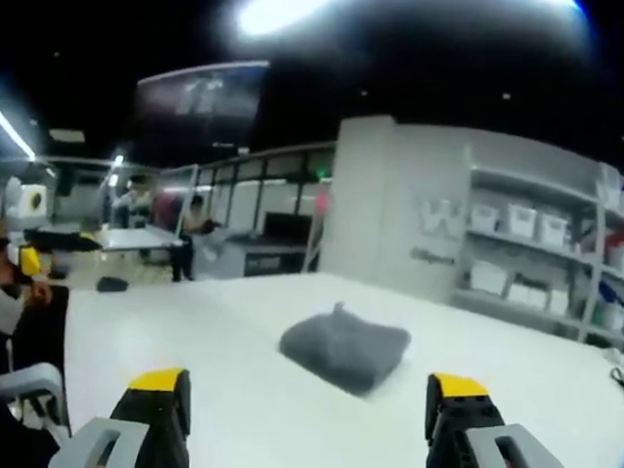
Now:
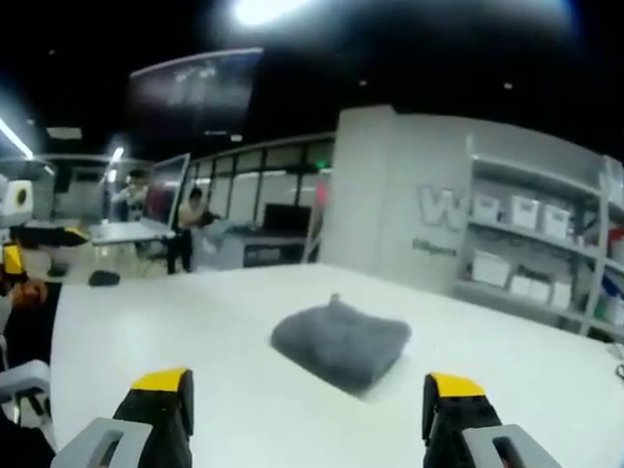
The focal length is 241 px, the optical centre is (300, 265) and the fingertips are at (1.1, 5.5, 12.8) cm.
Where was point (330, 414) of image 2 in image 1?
[335, 414]
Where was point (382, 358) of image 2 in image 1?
[383, 363]
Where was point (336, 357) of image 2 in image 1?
[341, 362]
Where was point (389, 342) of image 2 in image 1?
[390, 348]
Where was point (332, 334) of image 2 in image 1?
[336, 341]
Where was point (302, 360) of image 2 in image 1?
[309, 365]
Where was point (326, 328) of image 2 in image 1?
[331, 334]
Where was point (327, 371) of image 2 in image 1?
[332, 374]
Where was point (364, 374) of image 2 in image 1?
[367, 378]
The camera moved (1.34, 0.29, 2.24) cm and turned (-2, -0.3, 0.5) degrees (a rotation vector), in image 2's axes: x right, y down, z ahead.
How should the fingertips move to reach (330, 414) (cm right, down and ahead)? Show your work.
In image 1: (335, 414)
Lens distortion: too large to triangulate
Estimated depth ~ 24.9 cm
Right of the camera ~ 3.5 cm
Down from the camera ~ 18.0 cm
From the fingertips = (right, down, depth) - fingertips = (3.5, 18.0, 24.9) - (1.1, 5.5, 12.8) = (2.4, 12.5, 12.1) cm
Between the fingers? no
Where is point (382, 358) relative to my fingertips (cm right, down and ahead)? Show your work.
In image 1: (383, 363)
Lens distortion: too large to triangulate
Estimated depth ~ 30.4 cm
Right of the camera ~ 11.3 cm
Down from the camera ~ 13.0 cm
From the fingertips = (right, down, depth) - fingertips = (11.3, 13.0, 30.4) - (1.1, 5.5, 12.8) = (10.2, 7.5, 17.6) cm
Between the fingers? no
